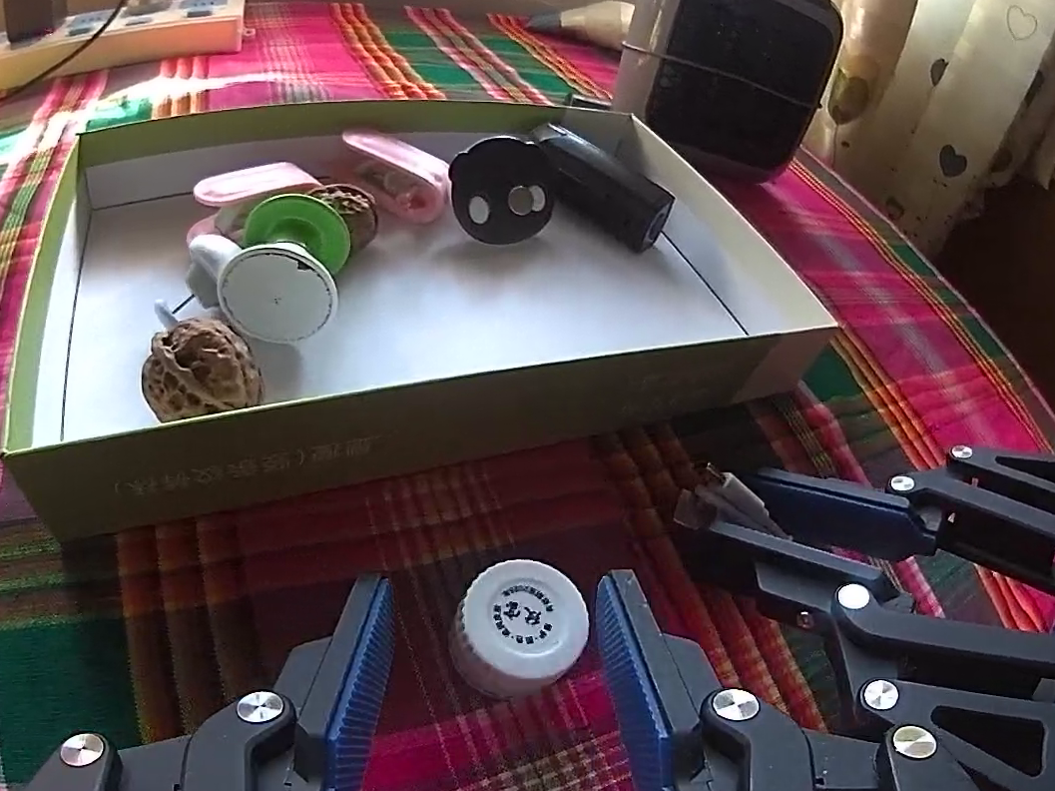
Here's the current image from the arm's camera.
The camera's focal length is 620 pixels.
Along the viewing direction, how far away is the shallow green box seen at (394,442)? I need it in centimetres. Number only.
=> 13.9
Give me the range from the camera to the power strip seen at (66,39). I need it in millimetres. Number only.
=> 258
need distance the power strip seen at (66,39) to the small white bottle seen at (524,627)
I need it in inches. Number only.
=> 16.5
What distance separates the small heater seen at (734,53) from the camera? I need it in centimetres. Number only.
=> 26.0
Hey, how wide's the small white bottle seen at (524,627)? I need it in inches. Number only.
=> 1.1
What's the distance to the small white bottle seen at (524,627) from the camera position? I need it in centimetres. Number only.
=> 11.9
